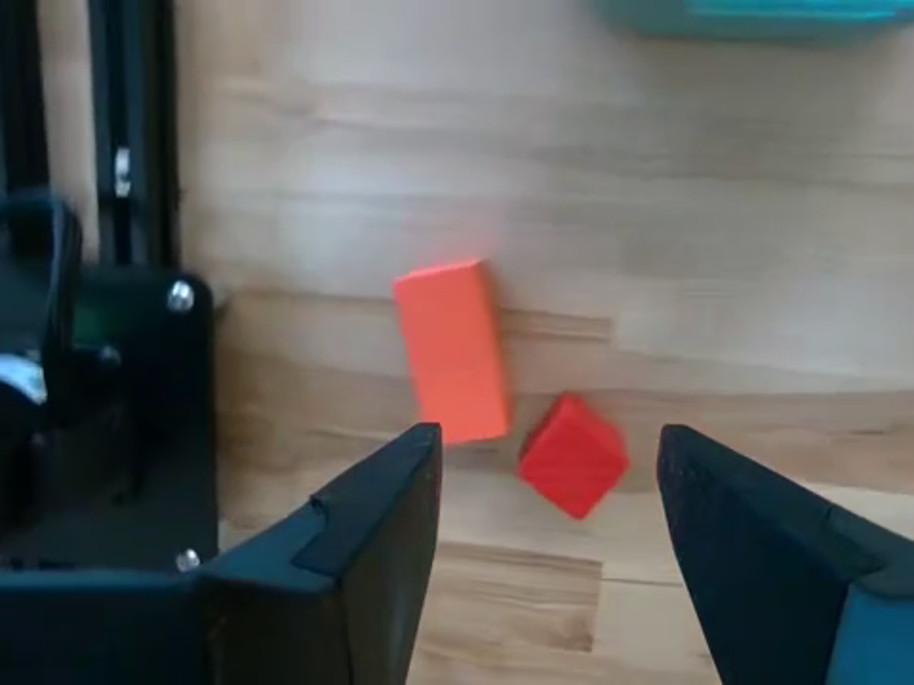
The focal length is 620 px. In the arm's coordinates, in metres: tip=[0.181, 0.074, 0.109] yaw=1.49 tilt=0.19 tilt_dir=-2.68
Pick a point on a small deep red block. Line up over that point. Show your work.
Small deep red block: pixel (574, 459)
Going straight down, the gripper lands at: (566, 339)
Offset right in the picture ≈ 0.003 m
Offset up in the picture ≈ -0.039 m
Picture right, in the arm's axes = (cos(yaw), sin(yaw)) = (cos(1.49), sin(1.49)) = (0.081, 0.997)
Picture up, in the arm's axes = (-sin(yaw), cos(yaw)) = (-0.997, 0.081)
Move = offset right · picture right + offset up · picture up = 0.003 · (0.081, 0.997) + (-0.039) · (-0.997, 0.081) = (0.039, 0.000) m
Goal = tip + move = (0.181, 0.074) + (0.039, 0.000) = (0.220, 0.074) m
Distance to move = √(0.039² + 0.000²) = 0.039 m
Lined up before moving (within 0.02 m)? 0.039 ≥ 0.02, so no
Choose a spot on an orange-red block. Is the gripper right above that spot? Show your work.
Orange-red block: pixel (444, 293)
Going straight down, the gripper lands at: (566, 339)
Offset right in the picture ≈ -0.040 m
Offset up in the picture ≈ 0.019 m
Picture right, in the arm's axes = (cos(yaw), sin(yaw)) = (cos(1.49), sin(1.49)) = (0.081, 0.997)
Picture up, in the arm's axes = (-sin(yaw), cos(yaw)) = (-0.997, 0.081)
Move = offset right · picture right + offset up · picture up = -0.040 · (0.081, 0.997) + 0.019 · (-0.997, 0.081) = (-0.022, -0.038) m
Goal = tip + move = (0.181, 0.074) + (-0.022, -0.038) = (0.159, 0.036) m
Distance to move = √((-0.022)² + (-0.038)²) = 0.044 m
Lined up (within 0.02 m)? 0.044 ≥ 0.02, so no
